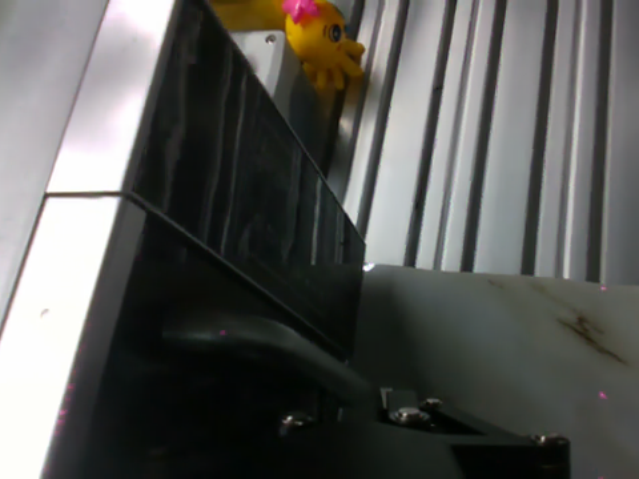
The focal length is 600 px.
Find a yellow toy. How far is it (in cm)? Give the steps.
Location: (329, 53)
Edges: (297, 55), (344, 25)
Apparent span = sqrt((344 - 297)**2 + (55 - 25)**2) = 56 px
True span ~ 4.3 cm
Distance from the camera = focal length * true span / apparent span = 600 * 4.3 / 56 = 46.1 cm
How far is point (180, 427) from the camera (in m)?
0.161
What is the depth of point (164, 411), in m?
0.154
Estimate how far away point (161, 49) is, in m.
0.171
